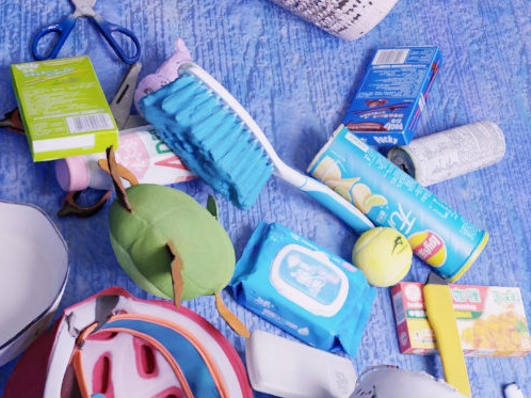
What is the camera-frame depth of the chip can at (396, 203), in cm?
111.3
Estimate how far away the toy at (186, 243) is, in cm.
91.6
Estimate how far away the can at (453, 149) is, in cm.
118.4
